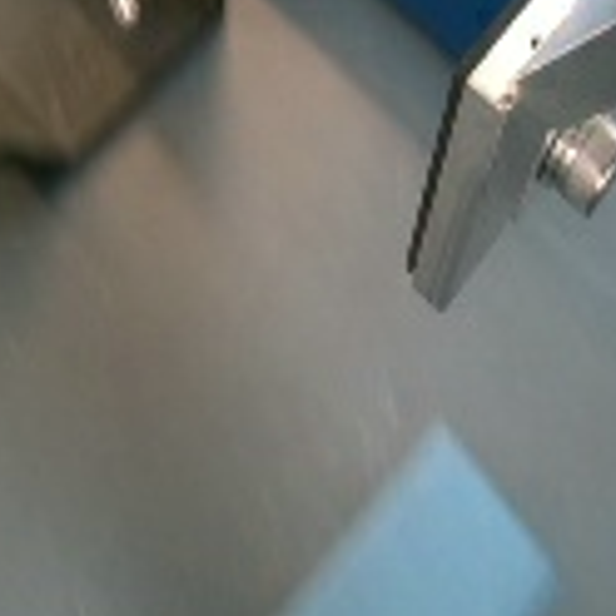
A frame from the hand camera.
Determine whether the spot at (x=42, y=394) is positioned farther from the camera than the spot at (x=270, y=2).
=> No
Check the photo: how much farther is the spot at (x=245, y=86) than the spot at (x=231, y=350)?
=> 3.7 centimetres
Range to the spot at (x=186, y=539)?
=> 21.8 centimetres
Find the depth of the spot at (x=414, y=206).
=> 26.7 centimetres
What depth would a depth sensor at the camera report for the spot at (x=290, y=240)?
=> 25.6 centimetres
